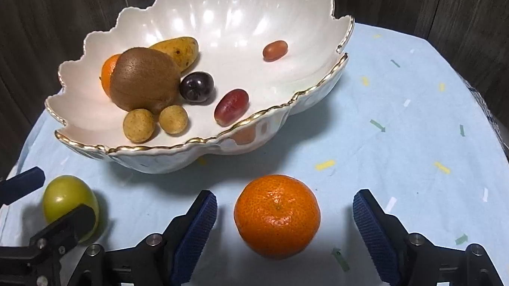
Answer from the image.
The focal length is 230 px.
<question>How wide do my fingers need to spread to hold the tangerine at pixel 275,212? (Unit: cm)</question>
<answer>approx. 4.3 cm</answer>
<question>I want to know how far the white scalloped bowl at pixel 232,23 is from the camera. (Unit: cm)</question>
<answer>approx. 26.6 cm</answer>
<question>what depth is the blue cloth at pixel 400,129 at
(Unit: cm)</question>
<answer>approx. 17.7 cm</answer>
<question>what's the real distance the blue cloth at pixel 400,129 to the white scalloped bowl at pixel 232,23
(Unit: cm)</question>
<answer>approx. 23.1 cm</answer>
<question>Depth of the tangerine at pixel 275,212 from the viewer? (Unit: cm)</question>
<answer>approx. 10.5 cm</answer>
